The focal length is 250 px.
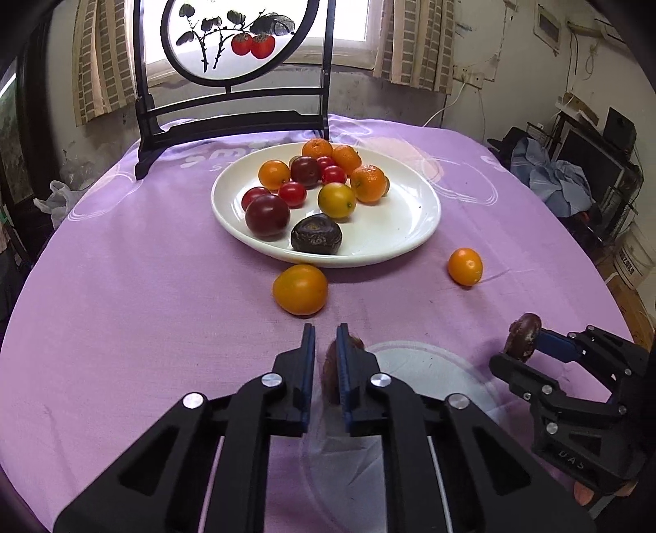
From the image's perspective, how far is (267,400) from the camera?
0.236ft

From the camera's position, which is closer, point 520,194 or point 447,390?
point 447,390

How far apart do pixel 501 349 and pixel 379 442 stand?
13.4 cm

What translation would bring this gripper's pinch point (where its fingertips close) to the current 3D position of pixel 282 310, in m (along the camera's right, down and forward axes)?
(-0.032, -0.003, 0.061)

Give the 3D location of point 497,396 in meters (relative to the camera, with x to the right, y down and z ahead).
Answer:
(0.136, 0.099, 0.146)

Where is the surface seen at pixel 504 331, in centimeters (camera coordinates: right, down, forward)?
(16.6, 5.7, 18.6)

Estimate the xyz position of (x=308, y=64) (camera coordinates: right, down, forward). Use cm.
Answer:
(-6.4, -81.7, 75.7)

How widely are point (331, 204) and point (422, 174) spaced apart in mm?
212

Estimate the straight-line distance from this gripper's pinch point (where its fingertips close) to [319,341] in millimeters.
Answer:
49

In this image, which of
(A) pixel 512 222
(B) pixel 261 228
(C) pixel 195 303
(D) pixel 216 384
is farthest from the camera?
(A) pixel 512 222

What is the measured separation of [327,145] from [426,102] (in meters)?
0.94

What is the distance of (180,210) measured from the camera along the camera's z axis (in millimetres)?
266

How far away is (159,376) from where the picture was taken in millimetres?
143

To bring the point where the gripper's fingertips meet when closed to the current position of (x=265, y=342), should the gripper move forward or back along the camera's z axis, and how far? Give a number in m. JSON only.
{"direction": "forward", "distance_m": 0.042}

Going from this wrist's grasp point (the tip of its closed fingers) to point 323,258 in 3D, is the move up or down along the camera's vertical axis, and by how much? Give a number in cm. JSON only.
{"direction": "up", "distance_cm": 4.3}

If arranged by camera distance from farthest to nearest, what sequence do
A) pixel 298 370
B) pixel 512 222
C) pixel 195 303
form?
pixel 512 222
pixel 195 303
pixel 298 370

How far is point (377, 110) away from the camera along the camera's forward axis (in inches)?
36.79

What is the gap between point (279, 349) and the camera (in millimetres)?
170

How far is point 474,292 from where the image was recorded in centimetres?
21.6

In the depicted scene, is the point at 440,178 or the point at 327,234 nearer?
the point at 327,234

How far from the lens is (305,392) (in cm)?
7.9

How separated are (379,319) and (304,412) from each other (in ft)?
0.42

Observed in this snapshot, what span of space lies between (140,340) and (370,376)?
183 millimetres

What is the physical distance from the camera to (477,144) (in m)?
0.51

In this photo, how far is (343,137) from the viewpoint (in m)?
0.44

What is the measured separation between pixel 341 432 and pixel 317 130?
1.565 feet

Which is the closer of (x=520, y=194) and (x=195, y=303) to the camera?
(x=195, y=303)
